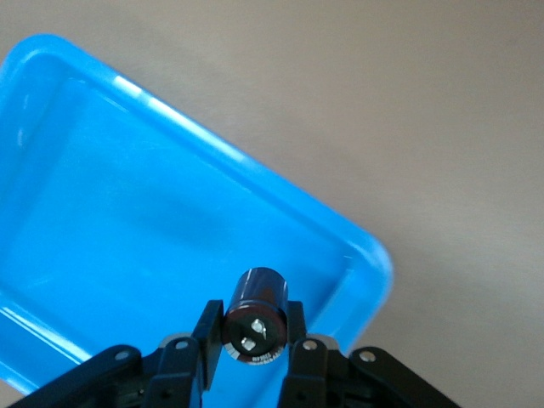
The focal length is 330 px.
Compared with the blue tray at 137,217, is the capacitor closer to the camera or farther from it?

closer

Would a finger opening of 40 mm be too small for the capacitor? Write 1 for yes and 0 for no.

0

Considering only horizontal position, should the blue tray at 137,217 be moved right or left to be centred in the frame?

right

Horizontal direction for moving the capacitor to the blue tray at 137,217? (left/right)

left

Quick one: in the image, is the blue tray at 137,217 down or up from the capacitor?

up

